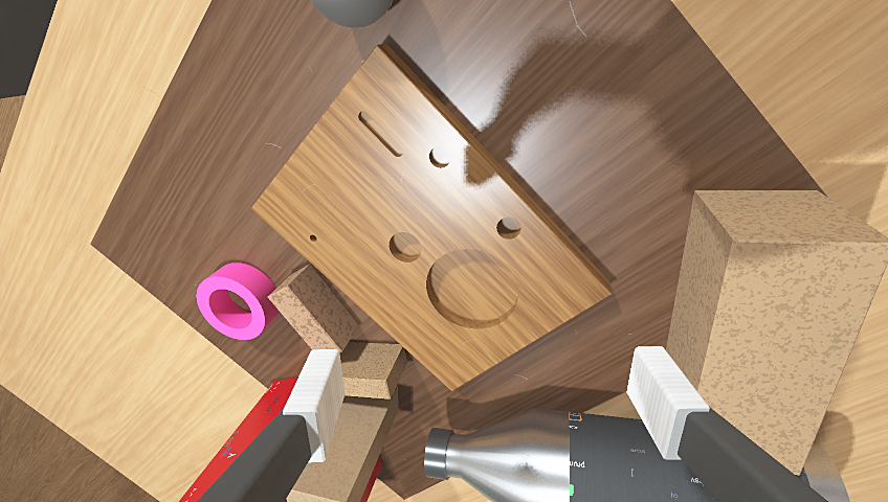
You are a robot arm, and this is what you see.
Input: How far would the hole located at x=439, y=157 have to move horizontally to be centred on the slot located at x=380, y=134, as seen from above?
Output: 32 mm
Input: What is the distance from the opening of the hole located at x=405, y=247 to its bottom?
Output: 7 mm
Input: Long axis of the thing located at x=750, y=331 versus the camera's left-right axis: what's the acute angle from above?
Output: 85 degrees
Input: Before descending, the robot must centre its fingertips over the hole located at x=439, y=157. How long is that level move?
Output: 52 mm
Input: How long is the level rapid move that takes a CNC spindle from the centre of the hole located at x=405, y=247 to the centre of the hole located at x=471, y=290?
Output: 45 mm
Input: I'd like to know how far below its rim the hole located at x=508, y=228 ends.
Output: 9 mm
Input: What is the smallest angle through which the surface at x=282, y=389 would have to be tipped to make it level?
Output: 90 degrees
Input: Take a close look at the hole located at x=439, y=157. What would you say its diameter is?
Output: 11 mm
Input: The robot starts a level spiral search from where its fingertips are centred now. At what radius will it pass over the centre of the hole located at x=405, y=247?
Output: 65 mm
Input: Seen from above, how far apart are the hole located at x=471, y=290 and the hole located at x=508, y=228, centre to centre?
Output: 45 mm
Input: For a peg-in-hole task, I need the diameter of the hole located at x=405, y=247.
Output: 19 mm
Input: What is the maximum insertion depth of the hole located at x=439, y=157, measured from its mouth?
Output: 5 mm
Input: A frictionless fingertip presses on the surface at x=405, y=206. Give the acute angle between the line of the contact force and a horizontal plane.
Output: 90 degrees
